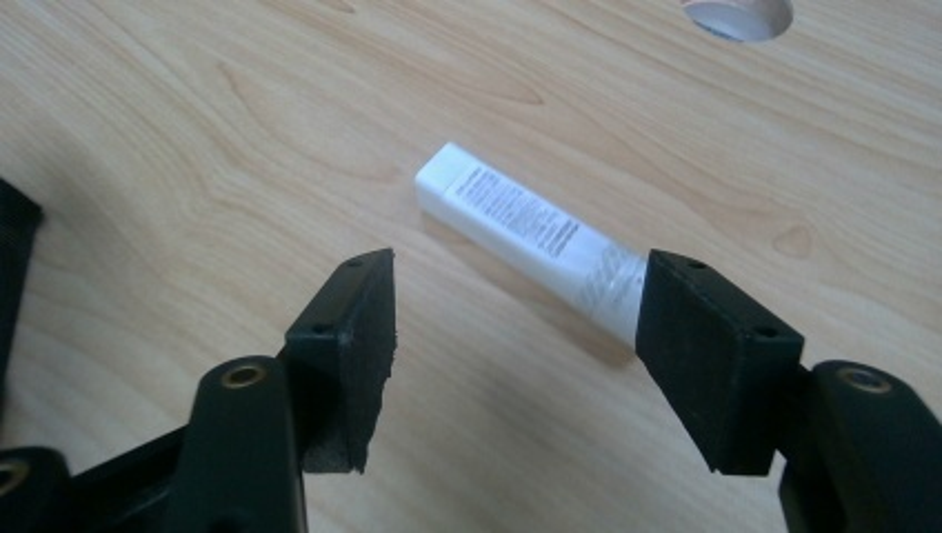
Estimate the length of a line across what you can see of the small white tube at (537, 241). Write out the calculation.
Real span ~ 2.2 cm
Opposite edges: (520, 269), (559, 209)
Span in pixels = sqrt((559 - 520)**2 + (269 - 209)**2) = 72 px
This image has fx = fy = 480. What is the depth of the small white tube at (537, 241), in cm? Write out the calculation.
Distance from the camera = focal length * real span / span in pixels = 480 * 2.2 / 72 = 14.7 cm
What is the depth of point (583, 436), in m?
0.139
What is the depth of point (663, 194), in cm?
17.5
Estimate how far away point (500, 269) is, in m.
0.161
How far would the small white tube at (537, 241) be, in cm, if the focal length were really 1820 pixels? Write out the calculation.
Distance from the camera = focal length * real span / span in pixels = 1820 * 2.2 / 72 = 55.6 cm
